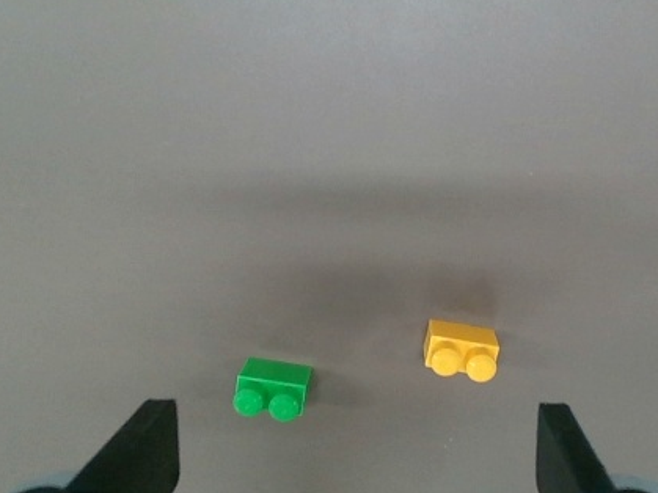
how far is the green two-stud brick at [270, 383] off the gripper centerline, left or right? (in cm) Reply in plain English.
The lateral shift required before the jaws line up with the green two-stud brick at [270, 383] is 10.6 cm left.

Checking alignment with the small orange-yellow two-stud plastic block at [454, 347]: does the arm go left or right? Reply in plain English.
Compared with the jaws, the small orange-yellow two-stud plastic block at [454, 347] is off to the right.

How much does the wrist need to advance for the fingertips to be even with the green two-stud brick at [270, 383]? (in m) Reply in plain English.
Moving straight along its axis, the tool tip reaches the level of the green two-stud brick at [270, 383] after 0.370 m.

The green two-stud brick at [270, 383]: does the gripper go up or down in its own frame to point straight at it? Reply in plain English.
In the tool frame, pointing straight at the green two-stud brick at [270, 383] requires the gripper to move down.

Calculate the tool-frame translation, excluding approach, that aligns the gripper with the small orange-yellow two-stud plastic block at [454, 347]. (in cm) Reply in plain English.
The in-plane displacement from the gripper axis to the small orange-yellow two-stud plastic block at [454, 347] amounts to 5.9 cm right and 11.5 cm down.

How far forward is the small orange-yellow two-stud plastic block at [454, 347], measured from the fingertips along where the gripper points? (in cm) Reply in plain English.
Only counting the approach direction, the small orange-yellow two-stud plastic block at [454, 347] is forward of the fingertip plane by 37.1 cm.

